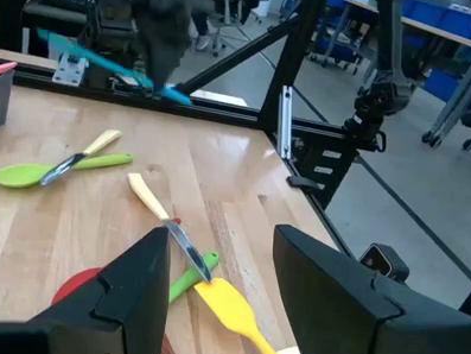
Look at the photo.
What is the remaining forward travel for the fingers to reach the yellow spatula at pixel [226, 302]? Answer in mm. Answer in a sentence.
The remaining forward travel before the fingers are even with the yellow spatula at pixel [226, 302] is 210 mm.
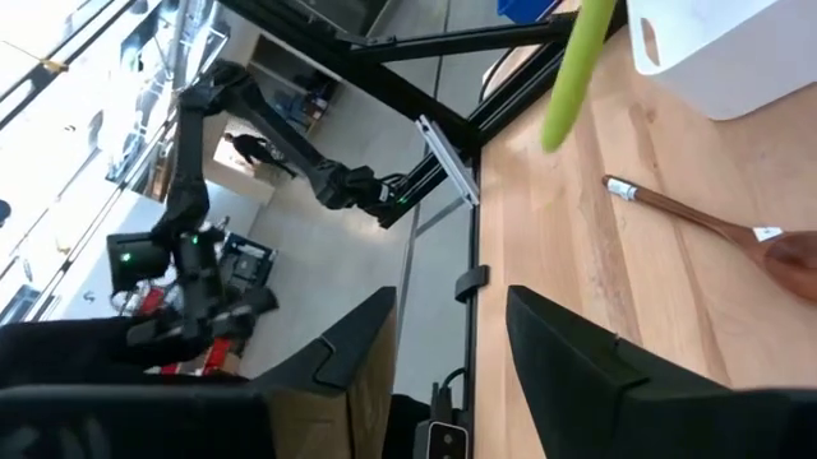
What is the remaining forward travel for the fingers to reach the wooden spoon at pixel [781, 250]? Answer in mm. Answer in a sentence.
The remaining forward travel before the fingers are even with the wooden spoon at pixel [781, 250] is 127 mm.
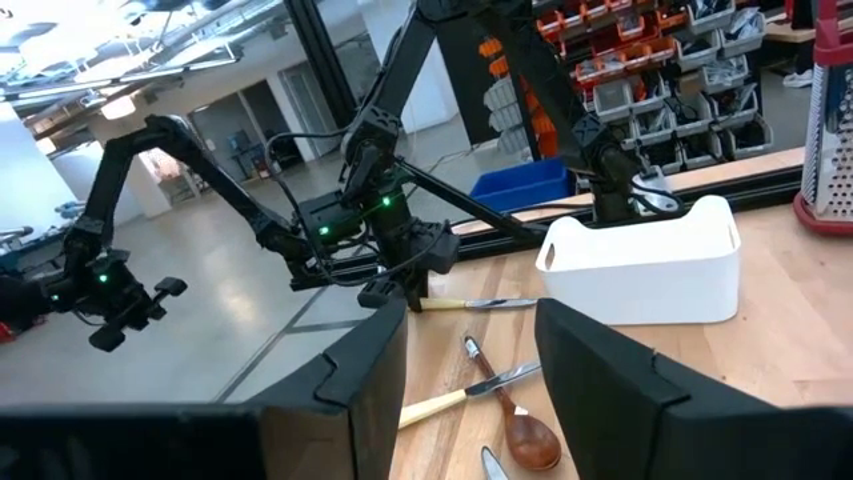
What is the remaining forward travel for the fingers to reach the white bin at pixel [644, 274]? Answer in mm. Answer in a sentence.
The remaining forward travel before the fingers are even with the white bin at pixel [644, 274] is 293 mm.
